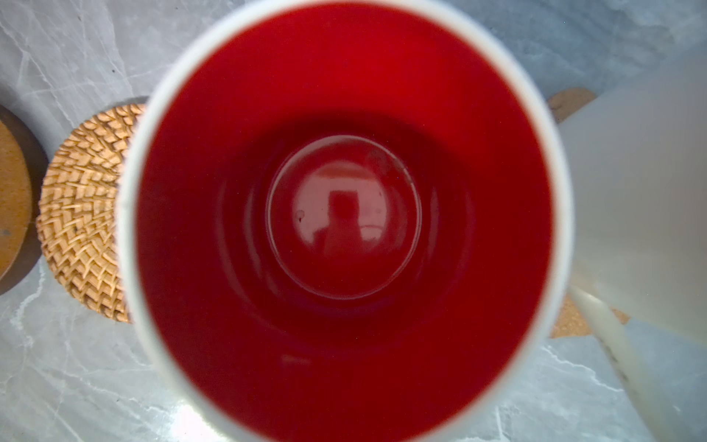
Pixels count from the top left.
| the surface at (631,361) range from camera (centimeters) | 8.6 |
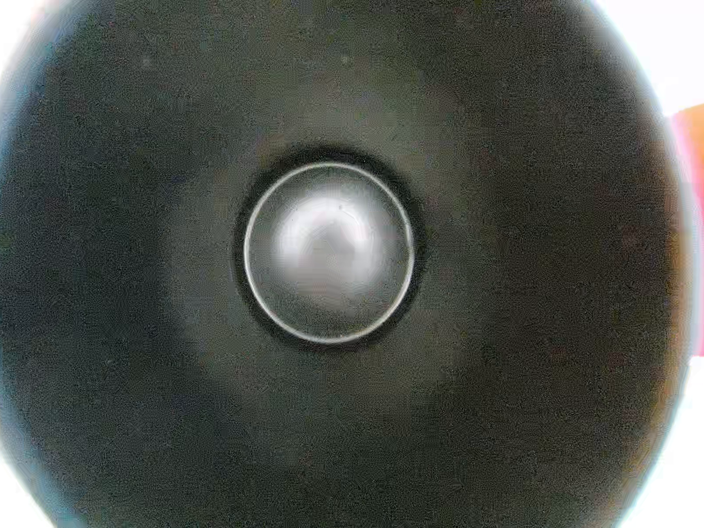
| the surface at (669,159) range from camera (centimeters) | 6.7 |
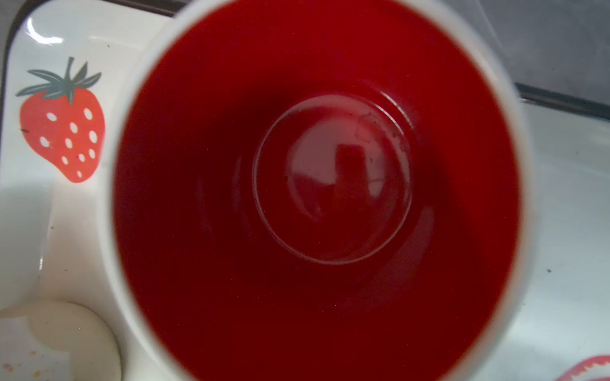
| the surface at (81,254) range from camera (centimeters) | 17.5 |
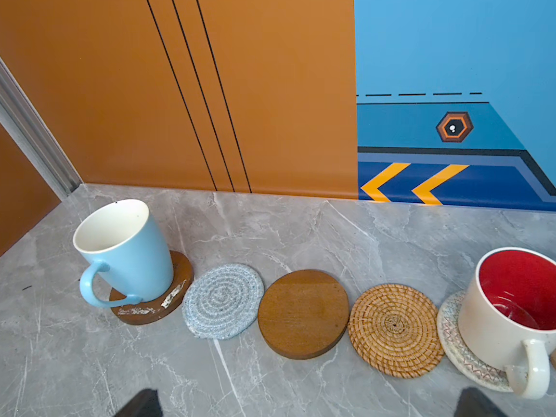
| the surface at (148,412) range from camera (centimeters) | 8.9 |
